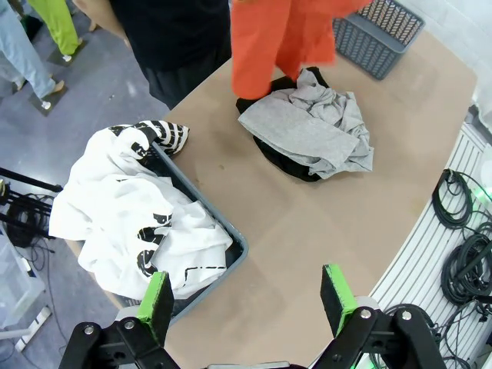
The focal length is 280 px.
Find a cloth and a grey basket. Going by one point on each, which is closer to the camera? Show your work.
Cloth: pixel (311, 123), depth: about 50.8 cm
Grey basket: pixel (367, 49), depth: about 57.6 cm
Compare the depths: 50.8 < 57.6
Closer to the camera: cloth
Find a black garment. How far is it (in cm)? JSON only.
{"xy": [286, 164], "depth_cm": 55.9}
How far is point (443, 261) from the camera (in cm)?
63.6
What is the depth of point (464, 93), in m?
0.628
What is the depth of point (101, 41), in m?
1.849
